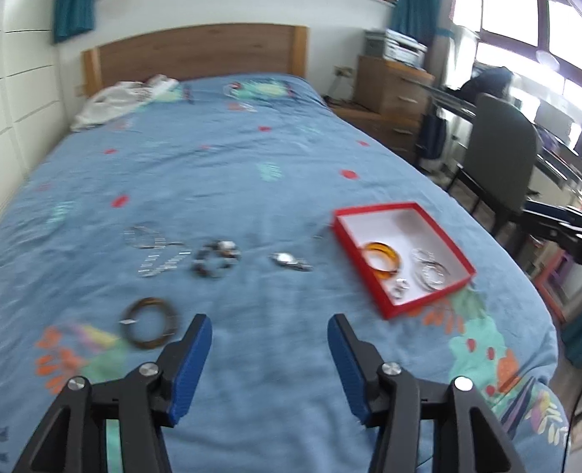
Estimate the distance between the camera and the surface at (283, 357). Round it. 0.3 m.
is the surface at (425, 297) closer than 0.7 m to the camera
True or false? True.
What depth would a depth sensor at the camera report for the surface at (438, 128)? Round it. 1.5 m.
